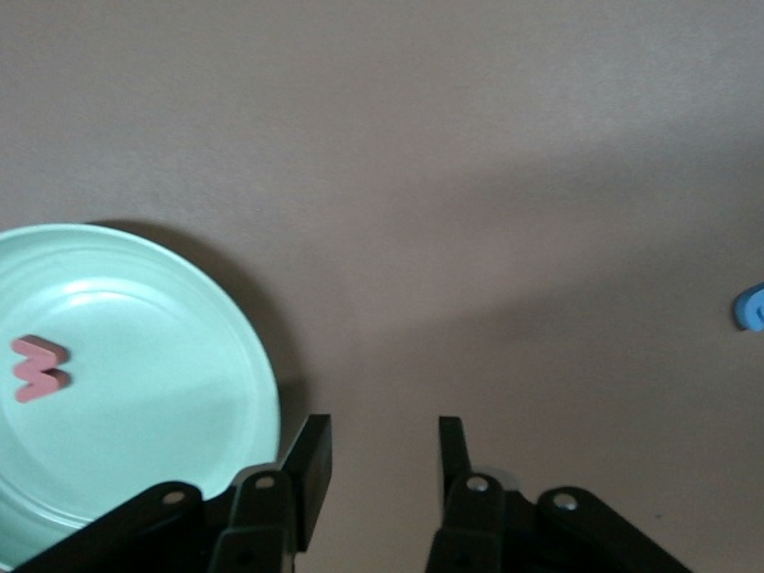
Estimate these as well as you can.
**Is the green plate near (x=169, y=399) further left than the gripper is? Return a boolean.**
true

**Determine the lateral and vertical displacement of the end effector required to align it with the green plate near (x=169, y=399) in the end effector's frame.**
0.13 m left; 0.02 m down

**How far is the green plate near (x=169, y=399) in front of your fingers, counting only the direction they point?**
0.11 m

